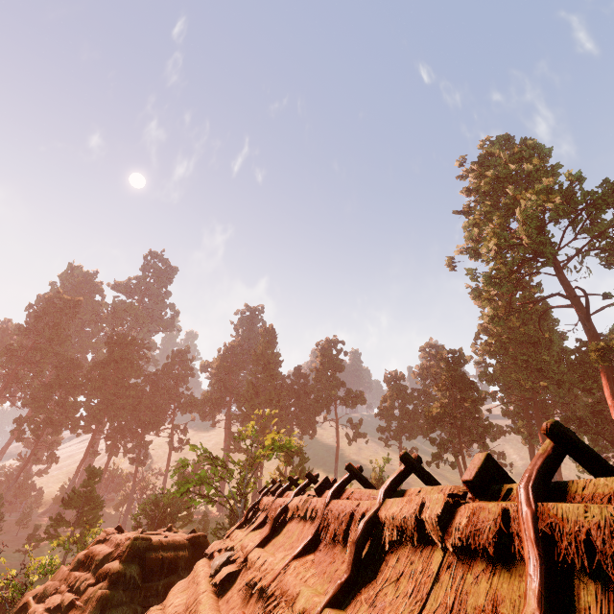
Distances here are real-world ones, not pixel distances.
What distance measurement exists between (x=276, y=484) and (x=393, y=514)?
7.30 m

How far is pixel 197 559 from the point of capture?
12.2 metres

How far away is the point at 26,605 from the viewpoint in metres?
11.3

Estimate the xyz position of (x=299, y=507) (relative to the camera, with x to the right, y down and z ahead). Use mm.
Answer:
(-138, 3844, 5871)

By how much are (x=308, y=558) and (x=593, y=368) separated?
5006 cm

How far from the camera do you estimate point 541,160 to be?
110 feet

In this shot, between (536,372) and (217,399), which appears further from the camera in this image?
(217,399)

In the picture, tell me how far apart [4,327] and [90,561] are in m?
84.7

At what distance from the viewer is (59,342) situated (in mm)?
55469

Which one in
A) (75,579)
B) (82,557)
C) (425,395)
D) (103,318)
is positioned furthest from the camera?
(103,318)

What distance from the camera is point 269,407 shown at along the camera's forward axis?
58.2m

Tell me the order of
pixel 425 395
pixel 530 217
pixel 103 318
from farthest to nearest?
pixel 103 318 > pixel 425 395 > pixel 530 217

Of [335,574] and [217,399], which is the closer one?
[335,574]

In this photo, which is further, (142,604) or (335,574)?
(142,604)

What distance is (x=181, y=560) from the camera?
11.6 m

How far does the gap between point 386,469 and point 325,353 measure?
3593 cm

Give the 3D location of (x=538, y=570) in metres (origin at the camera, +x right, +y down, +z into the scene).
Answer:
(1.27, 1.45, 1.69)

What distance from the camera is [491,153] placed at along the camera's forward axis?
4497 centimetres

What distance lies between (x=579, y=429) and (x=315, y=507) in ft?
146

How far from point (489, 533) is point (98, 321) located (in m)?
77.4

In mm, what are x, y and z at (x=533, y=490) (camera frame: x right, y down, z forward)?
(1494, 1210, 2021)

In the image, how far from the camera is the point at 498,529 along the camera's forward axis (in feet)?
7.25

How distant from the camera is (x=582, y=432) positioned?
35250 millimetres
